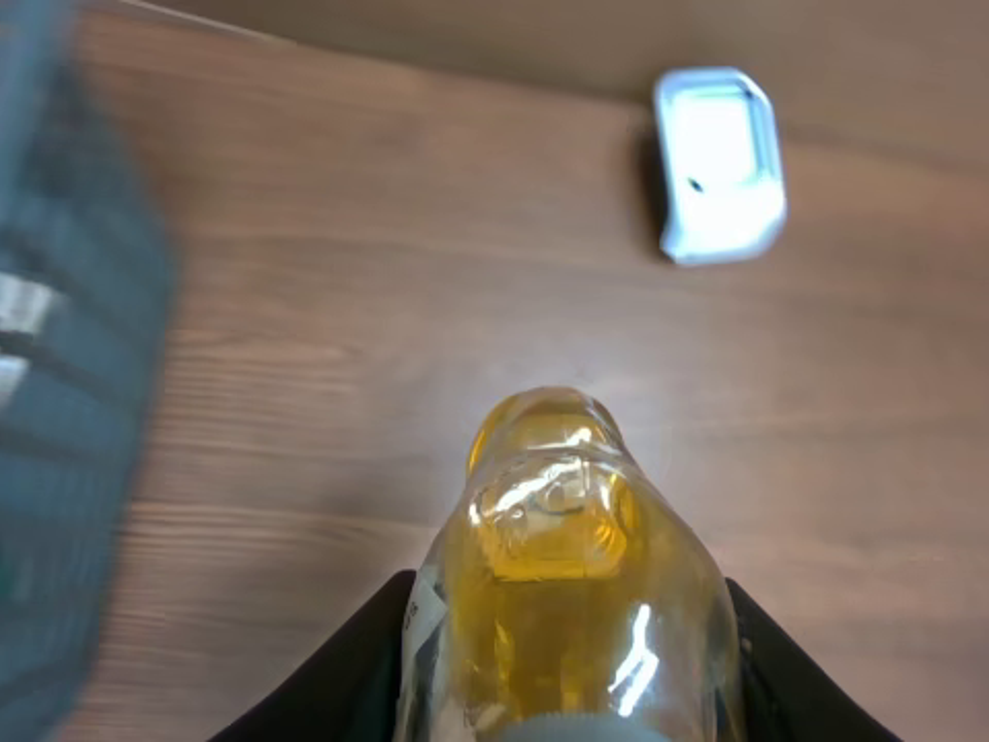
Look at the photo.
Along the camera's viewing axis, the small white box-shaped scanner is 51.7 cm out.
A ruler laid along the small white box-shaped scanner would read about 15.2 cm.
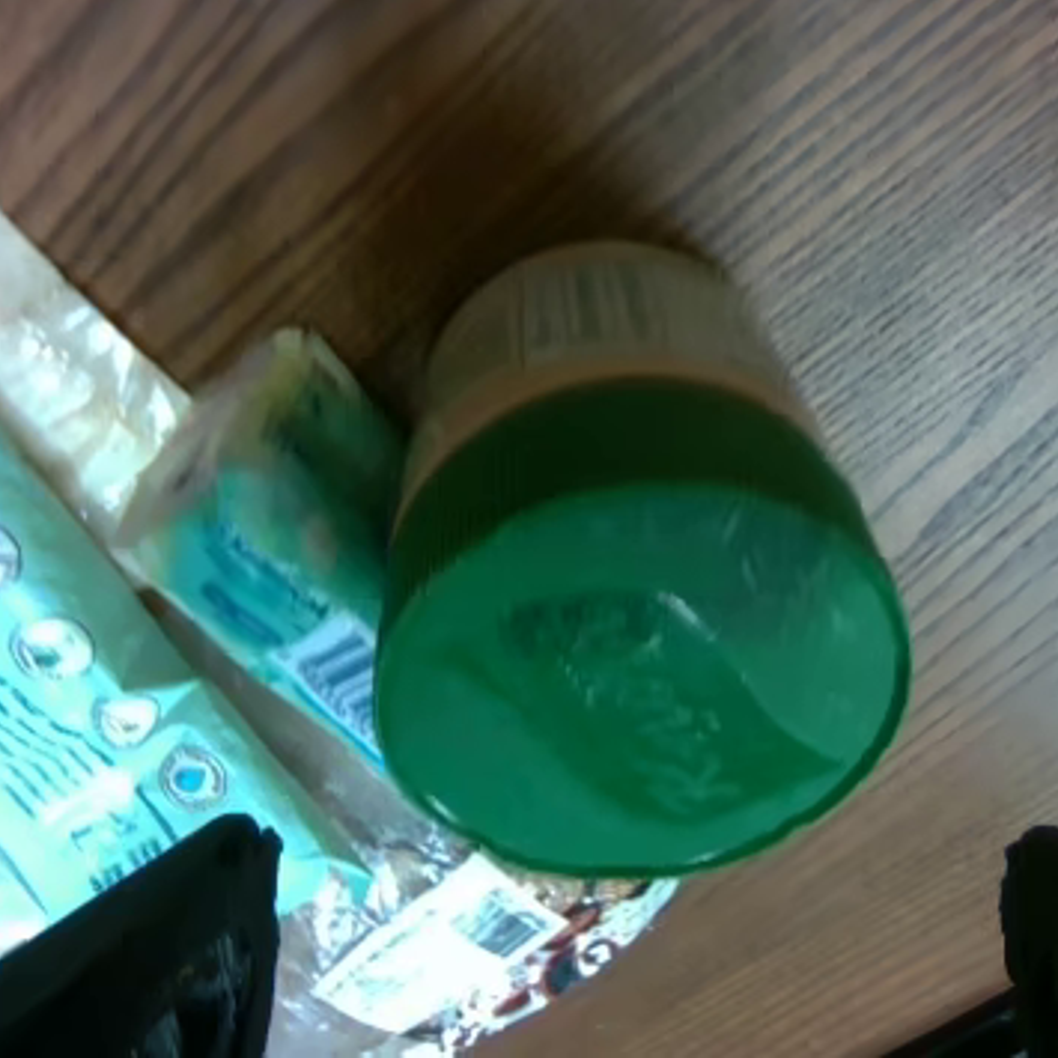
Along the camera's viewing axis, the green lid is 11.4 cm out.
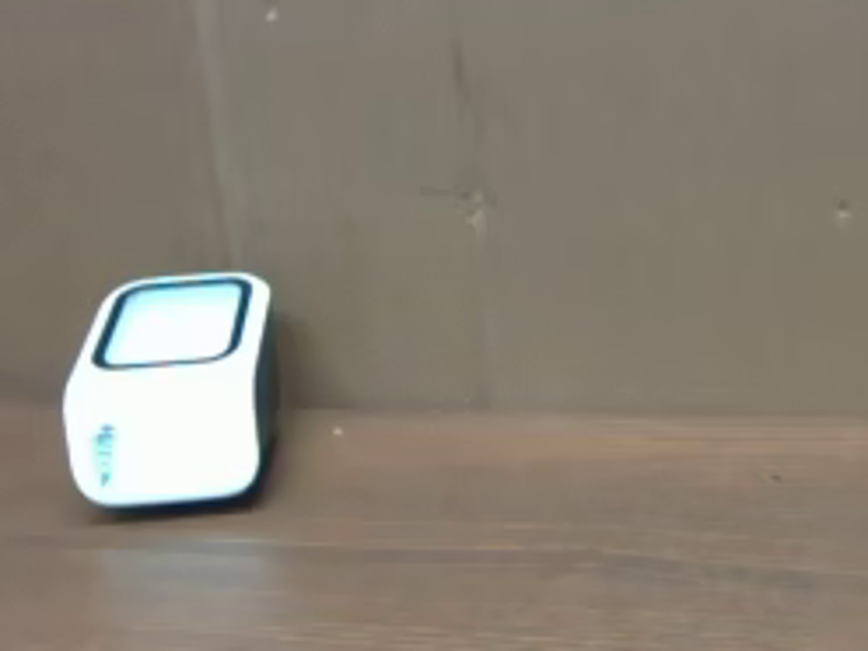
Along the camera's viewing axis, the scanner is 53.4 cm out.
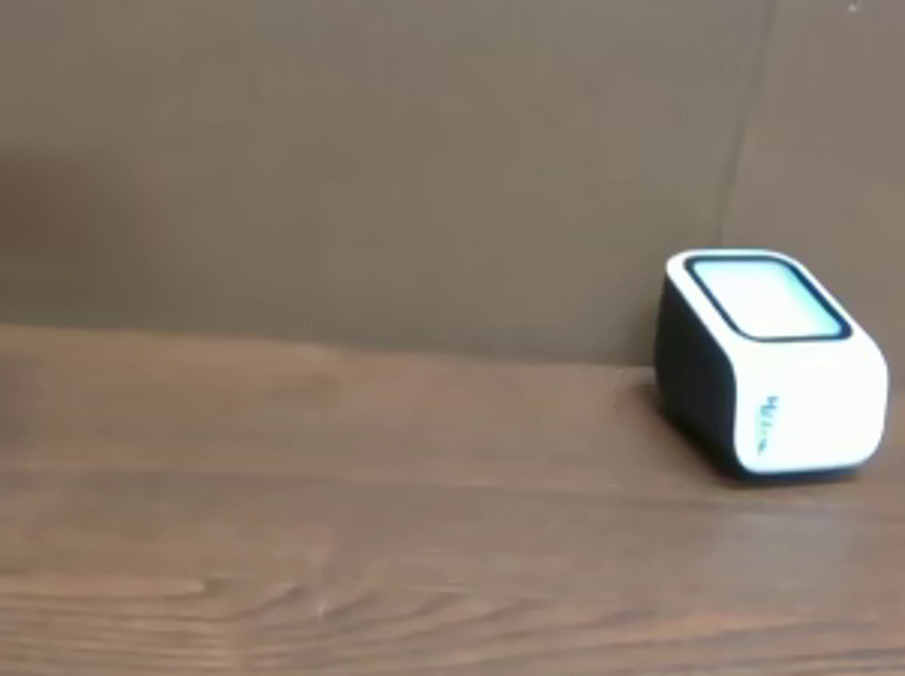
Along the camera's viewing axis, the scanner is 48.0 cm out.
